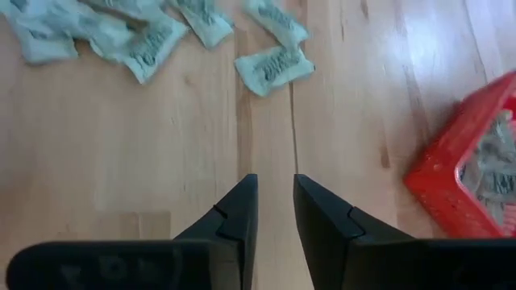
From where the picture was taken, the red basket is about eighteen centimetres away.
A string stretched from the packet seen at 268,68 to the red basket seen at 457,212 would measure seventeen centimetres.
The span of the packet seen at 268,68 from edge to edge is three centimetres.
